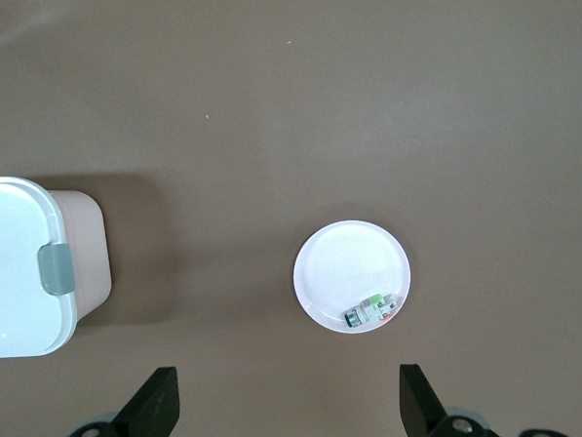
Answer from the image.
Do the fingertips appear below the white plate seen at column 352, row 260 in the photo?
Yes.
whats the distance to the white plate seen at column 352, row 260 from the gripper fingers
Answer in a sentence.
The straight-line distance between the gripper tips and the white plate seen at column 352, row 260 is 448mm.
